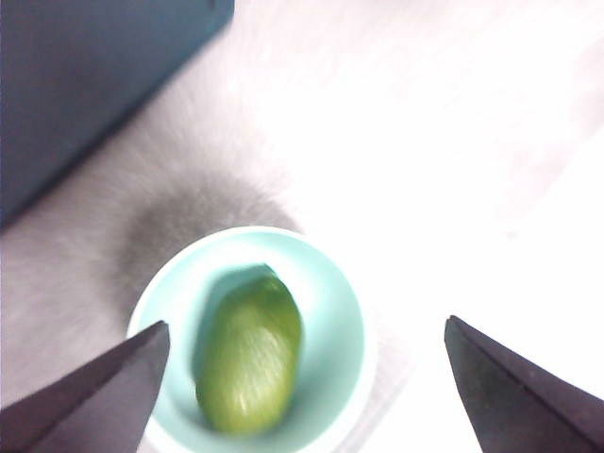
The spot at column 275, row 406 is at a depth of 21.6 centimeters.
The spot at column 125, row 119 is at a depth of 25.5 centimeters.
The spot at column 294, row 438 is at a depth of 22.2 centimeters.
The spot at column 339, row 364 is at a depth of 23.5 centimeters.
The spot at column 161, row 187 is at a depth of 25.8 centimeters.
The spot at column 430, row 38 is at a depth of 30.8 centimeters.
